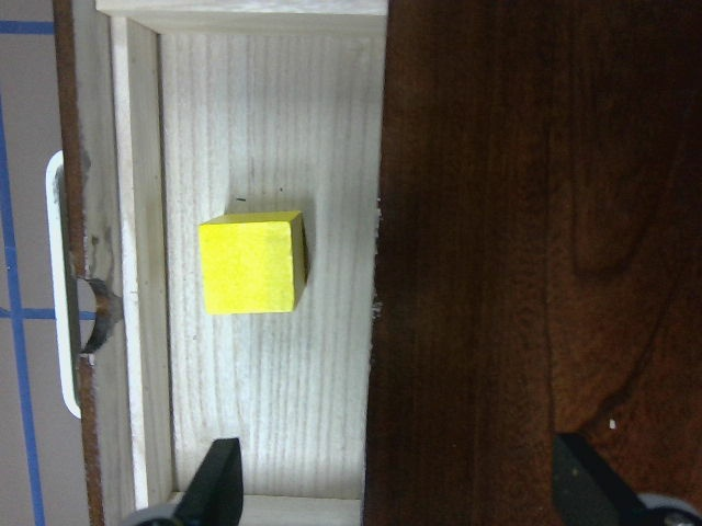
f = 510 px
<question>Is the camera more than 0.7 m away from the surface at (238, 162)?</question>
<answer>nope</answer>
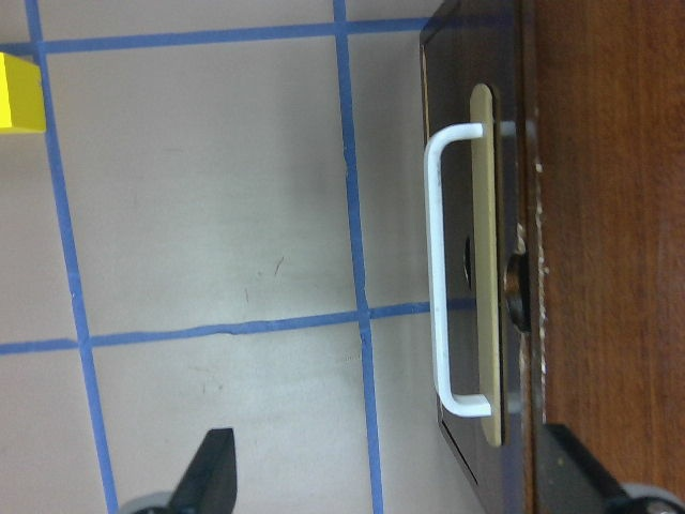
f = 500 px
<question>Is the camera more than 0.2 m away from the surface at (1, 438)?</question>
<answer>yep</answer>
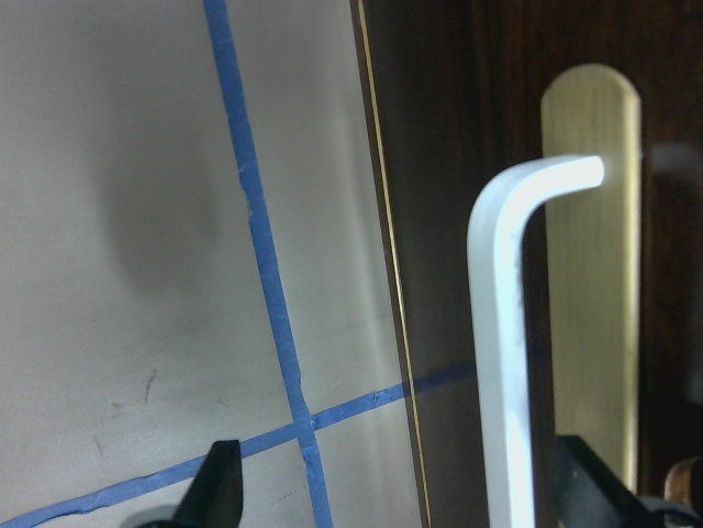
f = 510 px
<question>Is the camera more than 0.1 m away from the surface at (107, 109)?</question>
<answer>yep</answer>
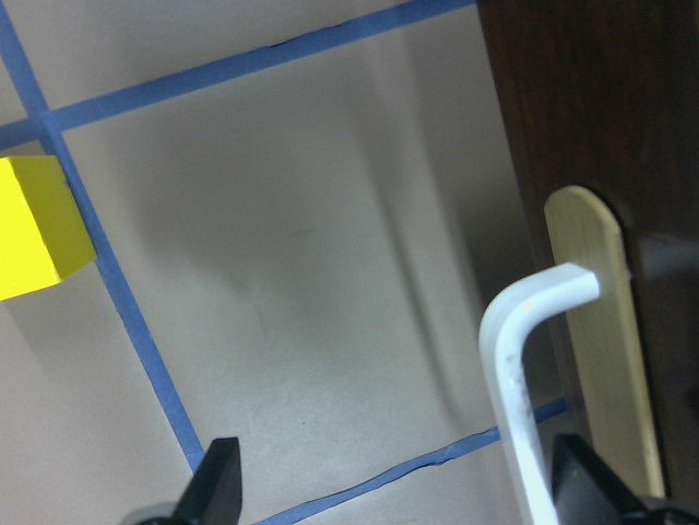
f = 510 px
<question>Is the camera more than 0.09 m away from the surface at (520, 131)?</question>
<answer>yep</answer>
